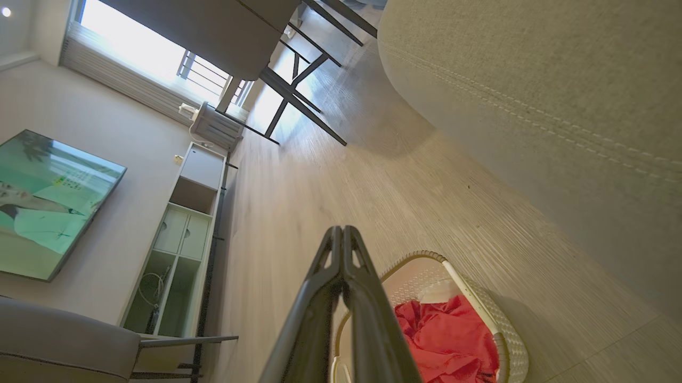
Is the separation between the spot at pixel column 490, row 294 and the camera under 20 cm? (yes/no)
No.

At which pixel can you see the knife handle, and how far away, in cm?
I don't see any knife handle in this image.

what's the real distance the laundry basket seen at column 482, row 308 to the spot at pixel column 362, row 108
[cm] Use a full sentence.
The vector from the laundry basket seen at column 482, row 308 to the spot at pixel column 362, row 108 has a length of 93 cm.

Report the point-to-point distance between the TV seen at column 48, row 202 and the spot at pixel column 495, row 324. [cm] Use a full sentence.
The spot at pixel column 495, row 324 lies at a distance from the TV seen at column 48, row 202 of about 252 cm.

